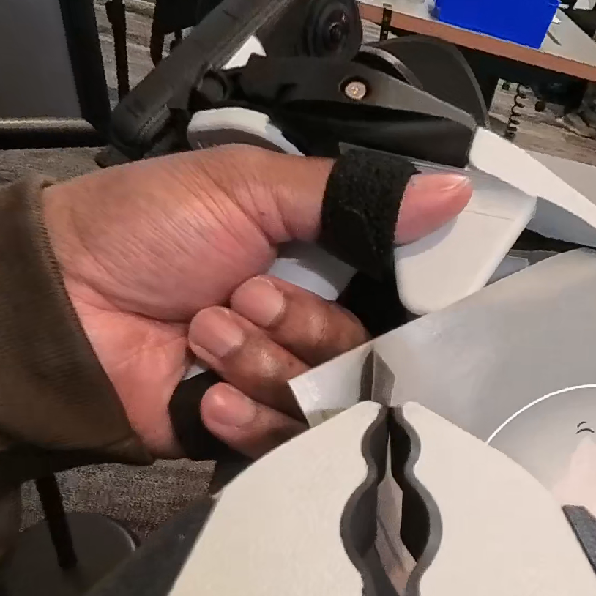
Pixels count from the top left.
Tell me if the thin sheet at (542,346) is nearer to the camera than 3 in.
No

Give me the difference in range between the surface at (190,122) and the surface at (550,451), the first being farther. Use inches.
Roughly 2.8 in

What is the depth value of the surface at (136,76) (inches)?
Roughly 120.1 in

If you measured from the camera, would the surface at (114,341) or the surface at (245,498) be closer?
The surface at (245,498)

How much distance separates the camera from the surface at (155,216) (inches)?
Roughly 7.1 in

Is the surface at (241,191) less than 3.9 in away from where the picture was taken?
No

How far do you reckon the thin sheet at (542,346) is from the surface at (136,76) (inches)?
Roughly 122.5 in

